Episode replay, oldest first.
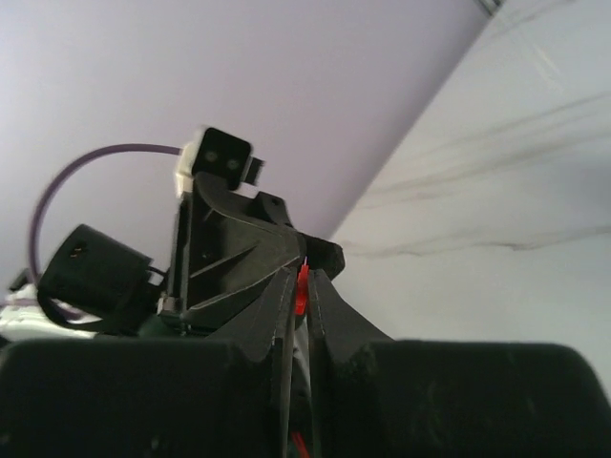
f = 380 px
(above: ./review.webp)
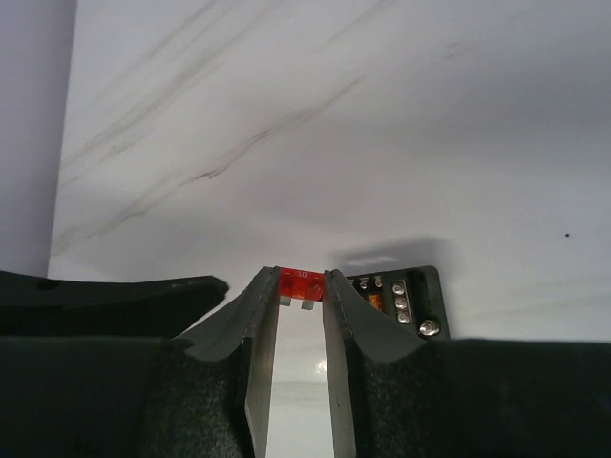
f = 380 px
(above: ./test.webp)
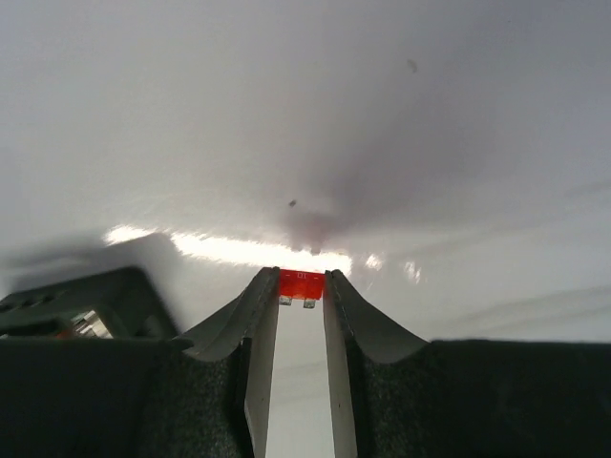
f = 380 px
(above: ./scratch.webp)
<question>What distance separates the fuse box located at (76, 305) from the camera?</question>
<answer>The fuse box located at (76, 305) sits about 16.9 cm away.</answer>
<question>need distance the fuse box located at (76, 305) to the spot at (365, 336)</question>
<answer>14.7 cm or so.</answer>
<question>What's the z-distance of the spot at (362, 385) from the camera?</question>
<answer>Roughly 6.2 cm.</answer>
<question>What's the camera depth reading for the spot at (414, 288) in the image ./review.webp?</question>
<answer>I'd estimate 48.3 cm.</answer>
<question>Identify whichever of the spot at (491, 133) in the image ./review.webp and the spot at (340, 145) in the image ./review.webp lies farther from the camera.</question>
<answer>The spot at (340, 145) in the image ./review.webp is more distant.</answer>
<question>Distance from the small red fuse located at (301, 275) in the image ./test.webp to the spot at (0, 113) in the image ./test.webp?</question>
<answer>About 67.1 cm.</answer>
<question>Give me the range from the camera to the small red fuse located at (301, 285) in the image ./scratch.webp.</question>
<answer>Its depth is about 14.9 cm.</answer>
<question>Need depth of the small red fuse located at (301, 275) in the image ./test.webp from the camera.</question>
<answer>It's 14.9 cm away.</answer>
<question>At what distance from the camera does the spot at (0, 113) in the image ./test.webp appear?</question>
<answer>Roughly 57.8 cm.</answer>
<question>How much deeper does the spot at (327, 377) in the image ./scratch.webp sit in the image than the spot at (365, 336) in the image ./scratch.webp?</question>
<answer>By about 12.7 cm.</answer>
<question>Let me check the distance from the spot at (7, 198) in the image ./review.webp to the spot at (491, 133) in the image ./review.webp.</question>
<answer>Straight line: 78.2 cm.</answer>
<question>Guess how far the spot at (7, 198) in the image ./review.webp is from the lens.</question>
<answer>63.2 cm.</answer>
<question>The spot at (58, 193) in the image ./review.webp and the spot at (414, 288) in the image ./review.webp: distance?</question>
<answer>Somewhere around 62.1 cm.</answer>
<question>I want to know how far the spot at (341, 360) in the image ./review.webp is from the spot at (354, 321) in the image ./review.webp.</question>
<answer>Around 5.2 cm.</answer>
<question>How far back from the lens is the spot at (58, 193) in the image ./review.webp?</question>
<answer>Looks like 65.6 cm.</answer>
